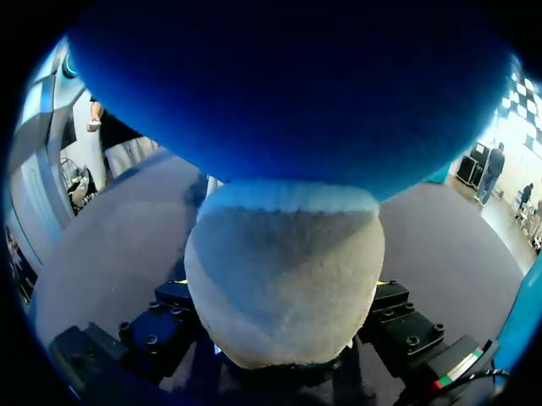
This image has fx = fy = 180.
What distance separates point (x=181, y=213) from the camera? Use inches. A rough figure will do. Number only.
8
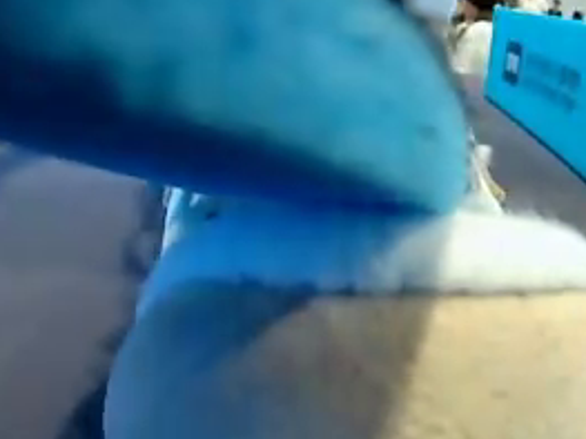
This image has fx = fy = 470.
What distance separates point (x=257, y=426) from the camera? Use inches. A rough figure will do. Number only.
2
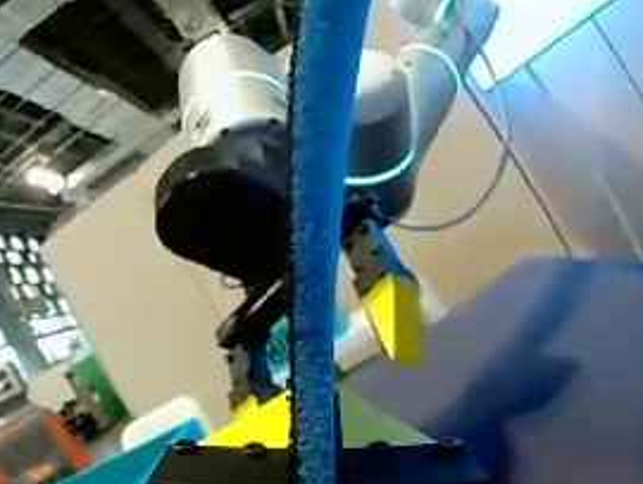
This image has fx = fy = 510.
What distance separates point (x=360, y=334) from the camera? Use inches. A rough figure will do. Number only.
68
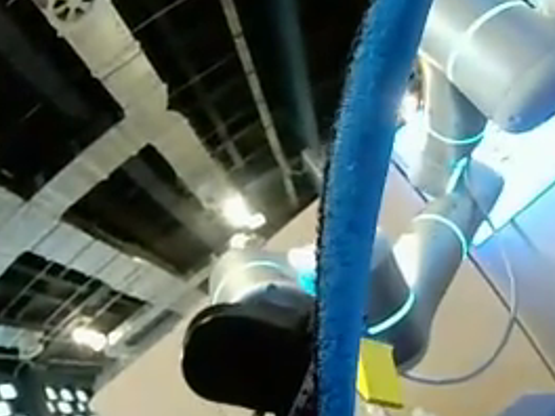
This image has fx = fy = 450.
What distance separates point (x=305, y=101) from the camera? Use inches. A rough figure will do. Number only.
260
